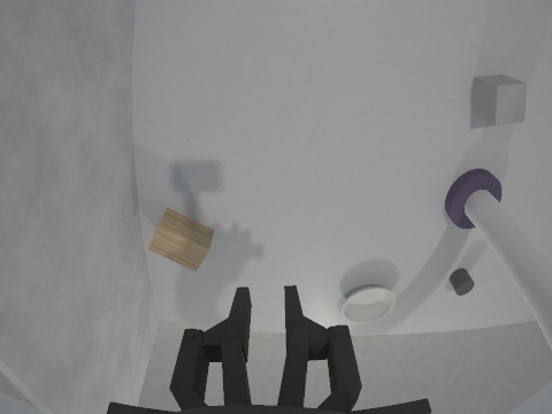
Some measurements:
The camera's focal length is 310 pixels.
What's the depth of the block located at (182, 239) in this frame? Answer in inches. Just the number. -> 14.4
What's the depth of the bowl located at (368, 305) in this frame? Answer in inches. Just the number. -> 19.5
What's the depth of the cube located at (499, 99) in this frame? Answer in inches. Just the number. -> 10.4
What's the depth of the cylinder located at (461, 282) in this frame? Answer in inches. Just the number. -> 17.4
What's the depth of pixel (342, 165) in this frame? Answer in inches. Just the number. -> 14.2
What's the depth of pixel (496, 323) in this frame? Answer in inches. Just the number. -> 22.6
